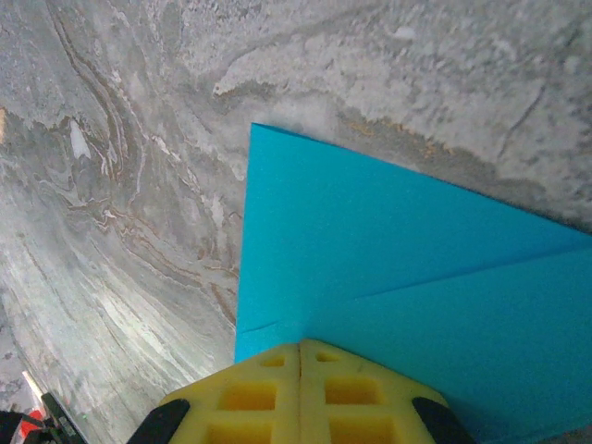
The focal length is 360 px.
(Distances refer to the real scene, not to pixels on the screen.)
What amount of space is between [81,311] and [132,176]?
157mm

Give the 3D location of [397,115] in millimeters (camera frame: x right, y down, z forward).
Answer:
(17, -18, 62)

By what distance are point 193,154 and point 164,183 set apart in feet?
0.076

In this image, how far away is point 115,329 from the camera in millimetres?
204

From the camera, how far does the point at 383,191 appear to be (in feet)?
0.216

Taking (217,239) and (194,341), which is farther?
(194,341)

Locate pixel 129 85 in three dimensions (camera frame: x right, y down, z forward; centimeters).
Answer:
(-5.6, -4.6, 12.1)

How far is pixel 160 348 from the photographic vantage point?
164mm

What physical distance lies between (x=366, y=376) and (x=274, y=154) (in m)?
0.050

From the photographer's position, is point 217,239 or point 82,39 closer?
point 217,239

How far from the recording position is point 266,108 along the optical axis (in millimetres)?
82

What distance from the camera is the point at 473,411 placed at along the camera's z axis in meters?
0.065

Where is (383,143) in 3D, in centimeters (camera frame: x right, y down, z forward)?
(1.5, -1.4, 6.5)

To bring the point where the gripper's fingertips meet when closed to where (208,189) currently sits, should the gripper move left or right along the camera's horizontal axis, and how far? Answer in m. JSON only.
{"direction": "left", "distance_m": 0.027}

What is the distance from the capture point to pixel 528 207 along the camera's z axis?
0.052 meters

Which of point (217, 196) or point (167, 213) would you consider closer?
point (217, 196)

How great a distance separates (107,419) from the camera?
27.9 centimetres

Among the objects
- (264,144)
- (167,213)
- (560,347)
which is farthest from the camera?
(167,213)

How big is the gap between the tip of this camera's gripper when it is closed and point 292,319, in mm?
11

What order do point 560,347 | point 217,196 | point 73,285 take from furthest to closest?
1. point 73,285
2. point 217,196
3. point 560,347

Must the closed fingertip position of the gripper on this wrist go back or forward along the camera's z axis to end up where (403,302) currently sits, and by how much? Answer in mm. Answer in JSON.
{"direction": "back", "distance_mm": 25}

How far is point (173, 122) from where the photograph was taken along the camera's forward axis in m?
0.109

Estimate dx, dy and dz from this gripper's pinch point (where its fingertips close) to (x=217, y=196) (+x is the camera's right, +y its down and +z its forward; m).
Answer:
(-0.024, -0.043, 0.010)

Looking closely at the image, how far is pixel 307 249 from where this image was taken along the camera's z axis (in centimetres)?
8.2

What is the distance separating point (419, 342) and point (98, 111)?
5.66 inches

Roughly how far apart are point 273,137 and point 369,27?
0.030 meters

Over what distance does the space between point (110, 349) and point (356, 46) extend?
0.753ft
